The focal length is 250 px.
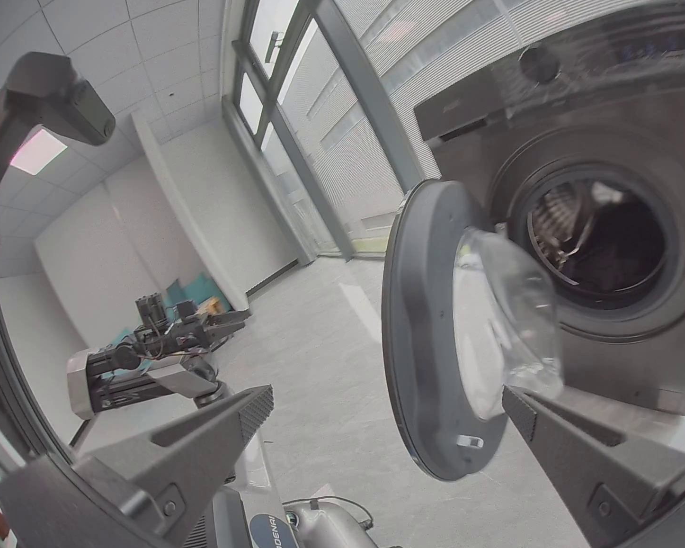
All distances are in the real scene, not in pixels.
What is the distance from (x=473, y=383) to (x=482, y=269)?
5.73 inches

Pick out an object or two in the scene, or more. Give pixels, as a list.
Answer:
- grey casing [318,529]

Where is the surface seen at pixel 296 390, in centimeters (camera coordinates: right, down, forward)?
(-25.4, 60.9, 123.8)

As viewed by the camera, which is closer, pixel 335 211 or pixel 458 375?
pixel 458 375

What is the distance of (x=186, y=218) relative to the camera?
97.33 inches

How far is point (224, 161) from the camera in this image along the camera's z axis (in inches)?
128.95

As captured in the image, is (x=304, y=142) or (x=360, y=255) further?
(x=360, y=255)

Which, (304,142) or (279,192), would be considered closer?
(304,142)

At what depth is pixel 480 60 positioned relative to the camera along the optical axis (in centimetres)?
70.2

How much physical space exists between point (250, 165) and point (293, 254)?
1.51 metres

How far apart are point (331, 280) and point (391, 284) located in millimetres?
2348

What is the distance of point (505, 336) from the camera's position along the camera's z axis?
280 millimetres

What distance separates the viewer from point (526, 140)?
11.92 inches

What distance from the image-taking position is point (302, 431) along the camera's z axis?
0.95m

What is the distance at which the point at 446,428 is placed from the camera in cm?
20.6

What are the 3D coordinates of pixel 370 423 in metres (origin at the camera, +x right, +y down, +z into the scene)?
(0.089, 0.550, 0.818)

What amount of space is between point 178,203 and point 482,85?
2.95 m

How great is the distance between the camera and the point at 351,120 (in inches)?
62.06
